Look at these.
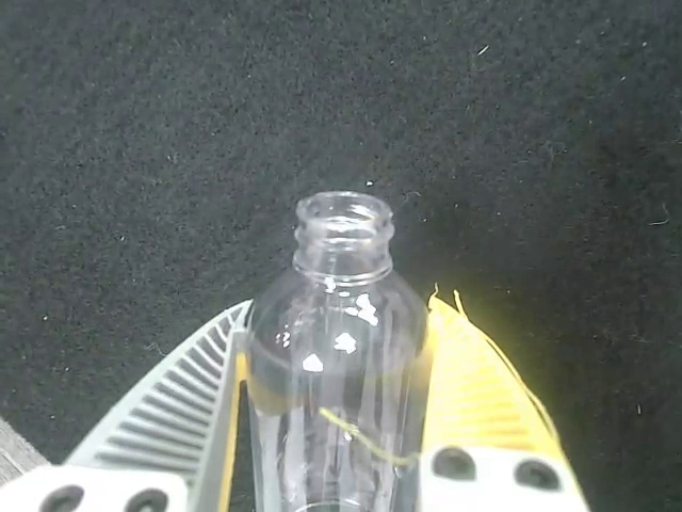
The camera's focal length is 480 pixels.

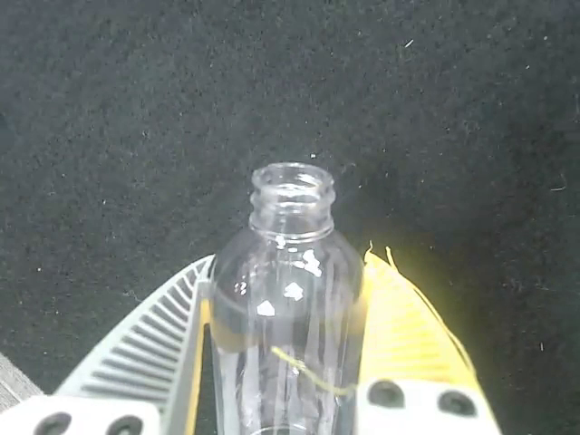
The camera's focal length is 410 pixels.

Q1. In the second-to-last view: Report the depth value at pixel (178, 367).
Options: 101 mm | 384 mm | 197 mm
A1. 101 mm

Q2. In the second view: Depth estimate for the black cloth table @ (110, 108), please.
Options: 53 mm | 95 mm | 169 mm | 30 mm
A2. 169 mm

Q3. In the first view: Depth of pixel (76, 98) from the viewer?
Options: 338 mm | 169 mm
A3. 169 mm

